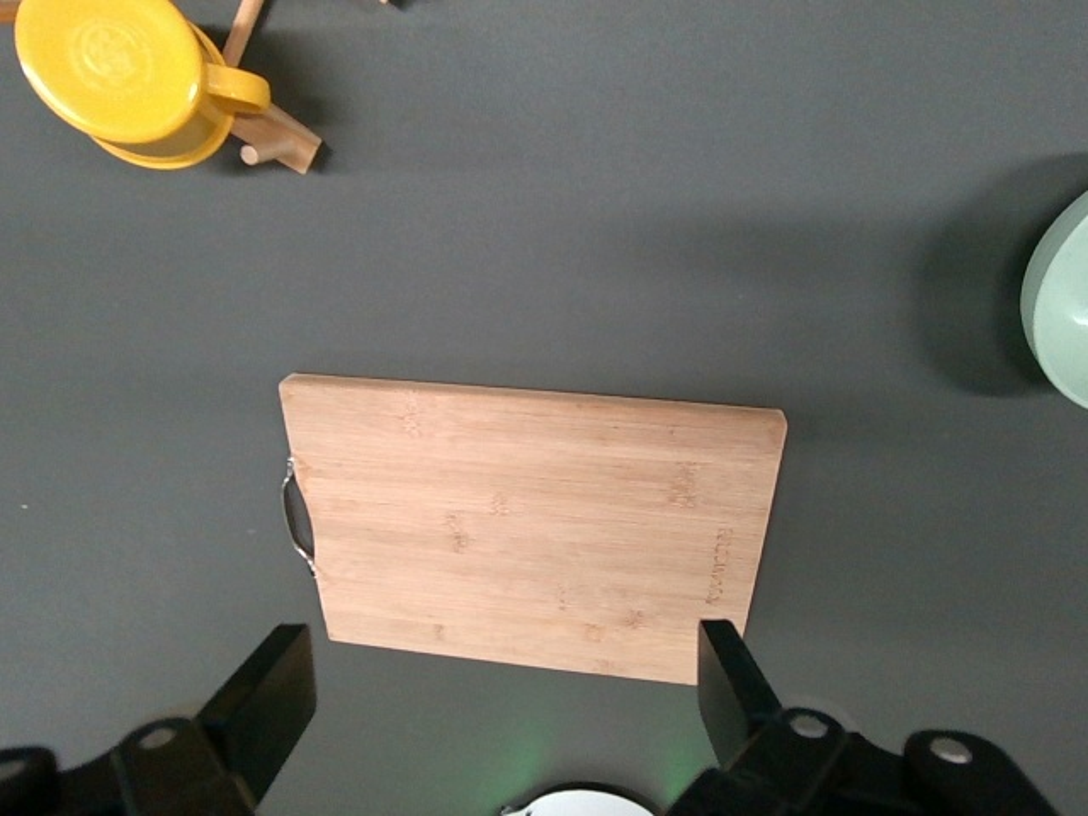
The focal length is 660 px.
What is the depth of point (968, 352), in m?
0.38
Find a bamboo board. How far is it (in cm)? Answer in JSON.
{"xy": [531, 524], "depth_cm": 46.2}
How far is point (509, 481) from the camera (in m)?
0.45
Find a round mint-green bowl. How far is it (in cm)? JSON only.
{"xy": [1063, 300], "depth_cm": 35.2}
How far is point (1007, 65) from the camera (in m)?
0.32
